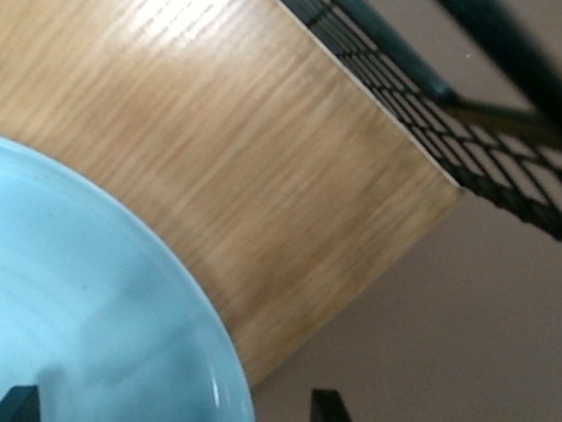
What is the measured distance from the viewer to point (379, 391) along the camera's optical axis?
13.65 inches

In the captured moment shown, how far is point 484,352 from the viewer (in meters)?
0.343

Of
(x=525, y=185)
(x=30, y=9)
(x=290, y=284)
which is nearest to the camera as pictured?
(x=30, y=9)

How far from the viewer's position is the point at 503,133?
0.335 feet

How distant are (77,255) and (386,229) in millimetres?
84

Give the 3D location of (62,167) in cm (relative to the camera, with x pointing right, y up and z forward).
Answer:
(-5.7, 1.1, 13.9)

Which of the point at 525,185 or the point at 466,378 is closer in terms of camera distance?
the point at 525,185

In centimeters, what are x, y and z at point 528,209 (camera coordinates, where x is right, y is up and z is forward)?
(11.9, 0.1, 28.4)

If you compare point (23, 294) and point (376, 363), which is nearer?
point (23, 294)

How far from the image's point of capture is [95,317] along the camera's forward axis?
0.150 metres

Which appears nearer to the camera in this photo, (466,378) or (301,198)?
(301,198)

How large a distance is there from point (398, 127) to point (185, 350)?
8.2 cm

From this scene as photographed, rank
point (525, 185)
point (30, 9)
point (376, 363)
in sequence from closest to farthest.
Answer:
point (30, 9) < point (525, 185) < point (376, 363)

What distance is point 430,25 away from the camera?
29.7 cm

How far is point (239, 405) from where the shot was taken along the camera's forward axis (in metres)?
0.151

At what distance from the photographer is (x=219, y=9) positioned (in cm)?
13.8

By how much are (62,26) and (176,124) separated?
0.126ft

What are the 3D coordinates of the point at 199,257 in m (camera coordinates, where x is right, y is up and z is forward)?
(-0.023, -0.013, 0.154)

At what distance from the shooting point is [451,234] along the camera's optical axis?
1.065ft

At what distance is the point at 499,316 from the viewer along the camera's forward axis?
338 millimetres

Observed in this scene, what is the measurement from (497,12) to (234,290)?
0.113 metres

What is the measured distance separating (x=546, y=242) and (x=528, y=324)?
5.0cm
